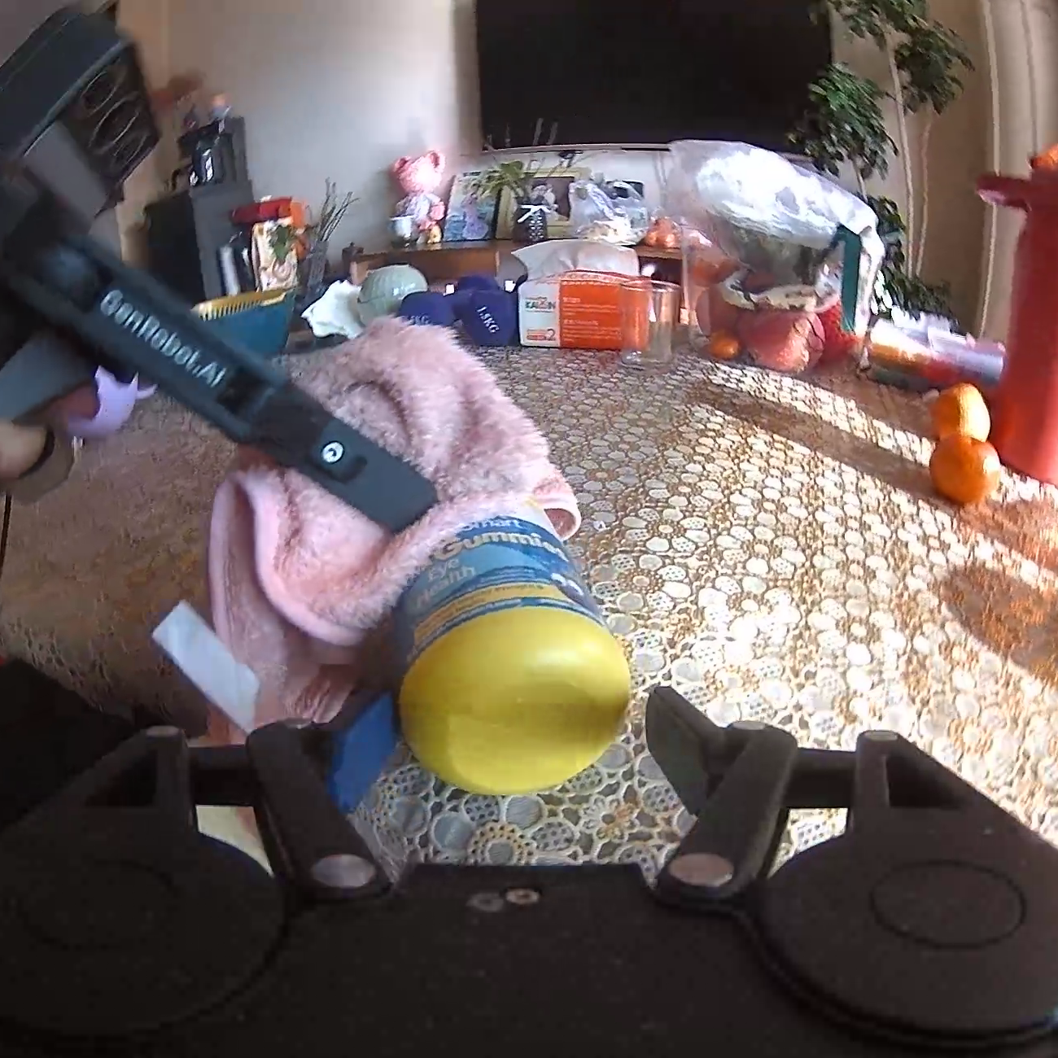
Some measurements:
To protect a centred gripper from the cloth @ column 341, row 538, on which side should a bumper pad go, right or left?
left
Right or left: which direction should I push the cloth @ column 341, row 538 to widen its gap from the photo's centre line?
left
